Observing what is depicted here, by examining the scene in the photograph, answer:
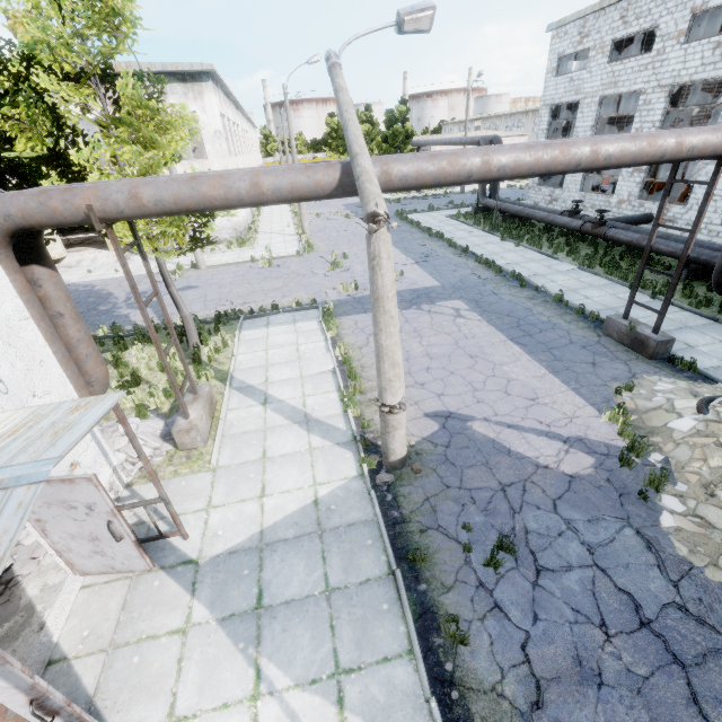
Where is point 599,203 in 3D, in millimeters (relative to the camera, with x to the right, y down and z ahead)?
(14892, -9822, 22531)

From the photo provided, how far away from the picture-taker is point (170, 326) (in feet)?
26.3

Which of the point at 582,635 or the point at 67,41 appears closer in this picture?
the point at 582,635

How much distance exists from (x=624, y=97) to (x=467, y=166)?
31.1m

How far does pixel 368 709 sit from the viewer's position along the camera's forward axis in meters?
4.22

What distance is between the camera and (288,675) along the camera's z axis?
454 cm

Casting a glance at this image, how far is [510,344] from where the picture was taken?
11.1 meters

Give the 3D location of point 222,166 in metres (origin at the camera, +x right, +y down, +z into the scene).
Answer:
(-9.22, -12.98, 24.08)

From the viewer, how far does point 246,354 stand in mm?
11781

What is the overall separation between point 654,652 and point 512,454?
134 inches

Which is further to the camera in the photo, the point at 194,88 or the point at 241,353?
the point at 194,88

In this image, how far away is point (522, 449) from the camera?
7453 millimetres

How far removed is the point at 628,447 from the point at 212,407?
30.5 ft

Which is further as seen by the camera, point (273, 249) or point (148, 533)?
point (273, 249)

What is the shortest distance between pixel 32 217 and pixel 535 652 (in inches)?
369

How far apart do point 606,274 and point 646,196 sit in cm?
1252

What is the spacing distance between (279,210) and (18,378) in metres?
37.6

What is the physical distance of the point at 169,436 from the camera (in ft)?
28.2

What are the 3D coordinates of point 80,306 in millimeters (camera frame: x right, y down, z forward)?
(-13214, -2579, 17016)

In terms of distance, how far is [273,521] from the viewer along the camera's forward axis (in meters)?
6.43

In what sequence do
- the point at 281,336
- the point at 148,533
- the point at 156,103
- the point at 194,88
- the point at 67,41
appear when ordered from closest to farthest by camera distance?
the point at 148,533 → the point at 67,41 → the point at 156,103 → the point at 281,336 → the point at 194,88

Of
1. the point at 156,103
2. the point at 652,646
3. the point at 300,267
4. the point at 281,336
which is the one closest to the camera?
the point at 652,646

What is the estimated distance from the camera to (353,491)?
6867 mm
